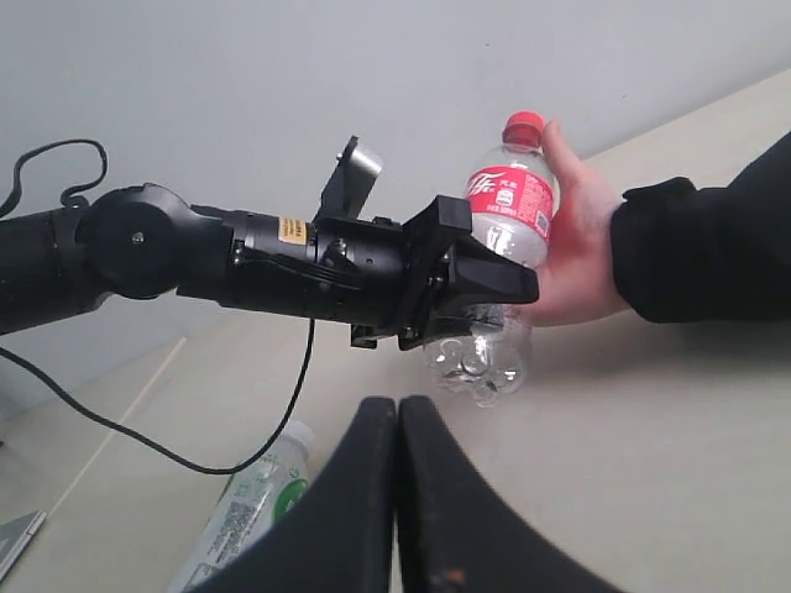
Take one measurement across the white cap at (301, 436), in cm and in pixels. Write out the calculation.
Physical size ≈ 2.8 cm
Edges: (287, 423), (311, 445)
Apparent size = √((311 − 287)² + (445 − 423)²) = 33 px
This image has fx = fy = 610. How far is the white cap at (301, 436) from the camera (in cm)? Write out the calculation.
Depth = focal length × physical size ÷ apparent size = 610 × 2.8 ÷ 33 = 51.8 cm
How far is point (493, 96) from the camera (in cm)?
67.3
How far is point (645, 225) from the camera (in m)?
0.35
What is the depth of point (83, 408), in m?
1.14
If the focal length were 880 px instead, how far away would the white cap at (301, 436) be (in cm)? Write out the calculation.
Depth = focal length × physical size ÷ apparent size = 880 × 2.8 ÷ 33 = 74.7 cm
